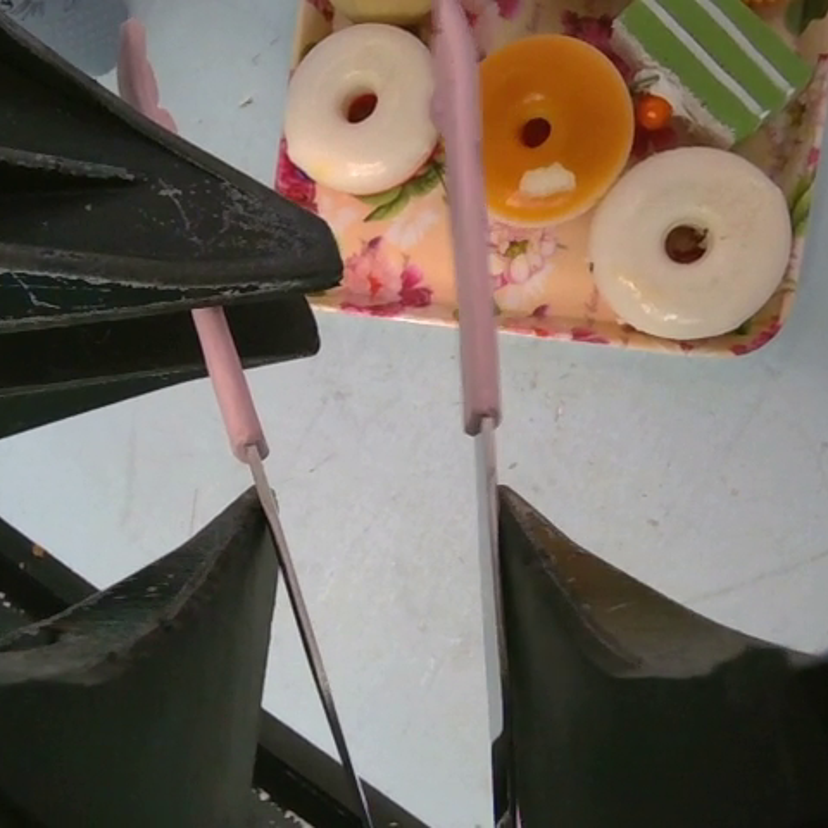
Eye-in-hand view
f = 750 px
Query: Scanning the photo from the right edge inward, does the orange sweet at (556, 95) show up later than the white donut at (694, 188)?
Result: Yes.
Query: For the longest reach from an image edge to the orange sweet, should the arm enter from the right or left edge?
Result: Left.
